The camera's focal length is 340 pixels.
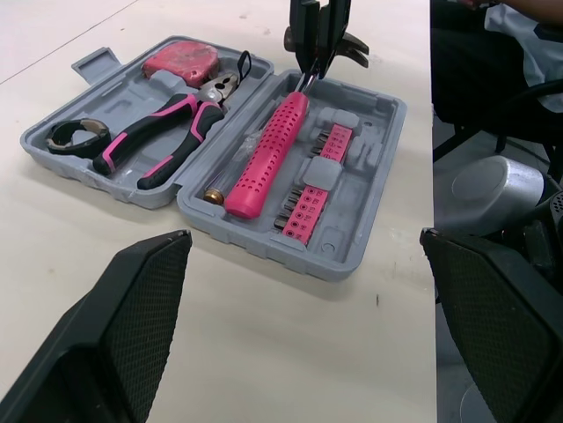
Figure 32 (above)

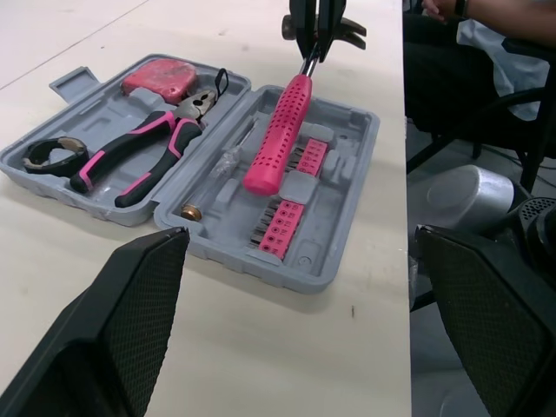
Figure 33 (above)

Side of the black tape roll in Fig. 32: left.
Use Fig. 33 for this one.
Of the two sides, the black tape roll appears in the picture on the left.
